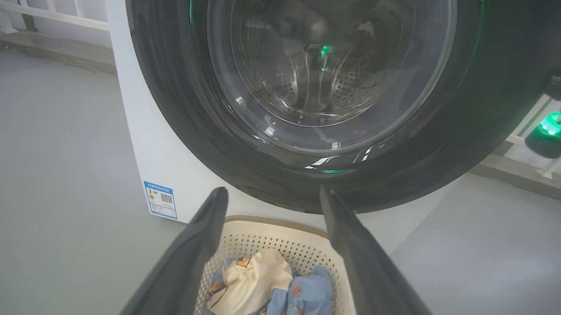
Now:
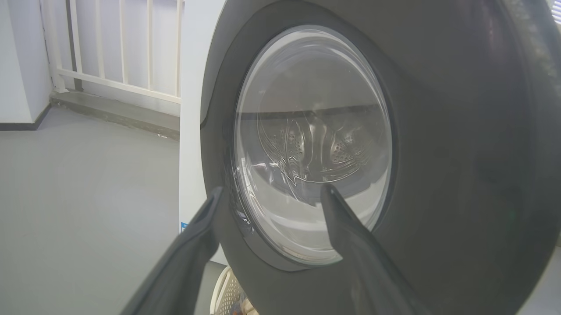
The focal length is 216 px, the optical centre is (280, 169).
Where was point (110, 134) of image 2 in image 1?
[69, 80]
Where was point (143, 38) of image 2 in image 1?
out of view
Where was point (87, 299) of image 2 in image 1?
[40, 274]
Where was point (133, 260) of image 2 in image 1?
[94, 226]
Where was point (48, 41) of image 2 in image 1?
out of view
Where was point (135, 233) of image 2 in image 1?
[98, 196]
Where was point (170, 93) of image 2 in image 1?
hidden
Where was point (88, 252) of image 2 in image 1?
[40, 219]
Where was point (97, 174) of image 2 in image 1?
[52, 128]
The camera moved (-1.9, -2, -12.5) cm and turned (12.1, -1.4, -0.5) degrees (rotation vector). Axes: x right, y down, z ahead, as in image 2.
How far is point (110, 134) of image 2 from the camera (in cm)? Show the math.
In image 1: (69, 80)
Lens distortion: too large to triangulate
Depth ≈ 126.2 cm
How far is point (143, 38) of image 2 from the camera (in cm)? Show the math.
In image 1: out of view, so can't triangulate
Depth ≈ 127.1 cm
